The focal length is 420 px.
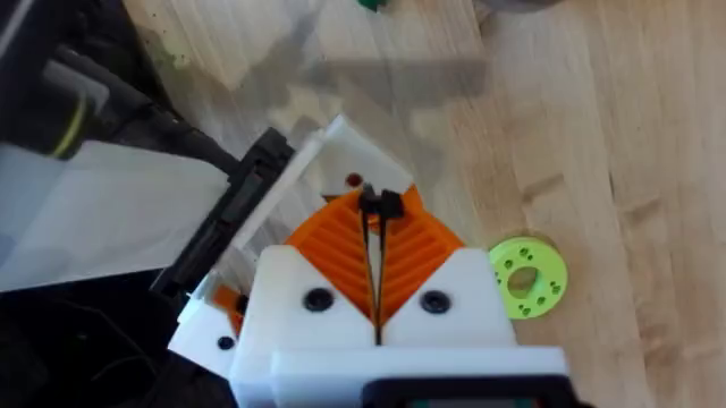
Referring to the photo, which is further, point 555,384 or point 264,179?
point 264,179

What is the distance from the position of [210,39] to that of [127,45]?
6.9 centimetres

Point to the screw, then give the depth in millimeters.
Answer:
(382, 206), 185 millimeters

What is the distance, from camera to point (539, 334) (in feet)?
1.514

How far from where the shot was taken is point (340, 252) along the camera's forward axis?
0.554 ft

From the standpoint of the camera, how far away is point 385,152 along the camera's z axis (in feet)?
0.712

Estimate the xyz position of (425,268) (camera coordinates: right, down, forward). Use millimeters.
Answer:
(23, 28, 166)

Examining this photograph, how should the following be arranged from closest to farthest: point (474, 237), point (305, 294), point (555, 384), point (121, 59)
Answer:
1. point (555, 384)
2. point (305, 294)
3. point (121, 59)
4. point (474, 237)

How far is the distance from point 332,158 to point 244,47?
0.214 m

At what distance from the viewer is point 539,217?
422 mm

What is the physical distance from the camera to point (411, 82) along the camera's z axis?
382mm

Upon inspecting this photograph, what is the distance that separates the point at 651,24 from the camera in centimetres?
37.5

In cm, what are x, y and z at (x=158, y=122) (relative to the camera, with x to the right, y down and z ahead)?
(-10.5, -3.8, 20.7)

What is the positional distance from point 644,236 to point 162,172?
0.458 m

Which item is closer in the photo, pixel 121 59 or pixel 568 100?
pixel 121 59

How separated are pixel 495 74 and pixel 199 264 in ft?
0.994

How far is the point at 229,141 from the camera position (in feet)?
1.291

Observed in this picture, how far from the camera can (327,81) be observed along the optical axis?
38.0 cm
